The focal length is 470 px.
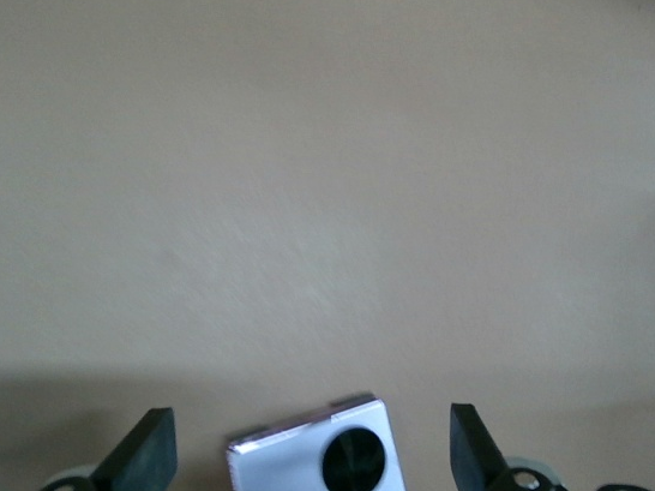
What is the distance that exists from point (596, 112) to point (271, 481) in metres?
0.32

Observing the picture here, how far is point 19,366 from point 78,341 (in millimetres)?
22

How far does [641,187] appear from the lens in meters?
0.33

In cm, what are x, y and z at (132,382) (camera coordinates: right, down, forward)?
(-8.4, 5.9, 20.3)

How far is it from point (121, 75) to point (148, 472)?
0.18m

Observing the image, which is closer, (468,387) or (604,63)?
(468,387)

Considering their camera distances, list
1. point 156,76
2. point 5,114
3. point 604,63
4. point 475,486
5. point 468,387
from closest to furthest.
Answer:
point 475,486
point 5,114
point 156,76
point 468,387
point 604,63

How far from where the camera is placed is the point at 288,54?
0.26m

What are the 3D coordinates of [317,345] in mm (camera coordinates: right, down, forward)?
(-5, 49, 232)

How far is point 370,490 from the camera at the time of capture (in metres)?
0.21

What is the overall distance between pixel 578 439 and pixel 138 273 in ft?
0.87

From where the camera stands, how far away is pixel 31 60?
21.3 cm

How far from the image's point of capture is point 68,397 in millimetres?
195

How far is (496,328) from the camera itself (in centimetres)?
26.7

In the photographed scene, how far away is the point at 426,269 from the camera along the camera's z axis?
25.9cm

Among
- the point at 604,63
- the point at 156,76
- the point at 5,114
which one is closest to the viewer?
the point at 5,114

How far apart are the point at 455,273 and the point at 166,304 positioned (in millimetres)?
155

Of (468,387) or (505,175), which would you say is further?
(505,175)

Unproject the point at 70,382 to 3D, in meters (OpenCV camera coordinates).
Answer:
(-0.106, 0.057, 0.196)

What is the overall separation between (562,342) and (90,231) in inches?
10.53

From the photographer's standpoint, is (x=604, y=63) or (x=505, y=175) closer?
(x=505, y=175)

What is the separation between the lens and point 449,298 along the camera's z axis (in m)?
0.26

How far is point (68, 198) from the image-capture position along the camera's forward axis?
20.8 cm
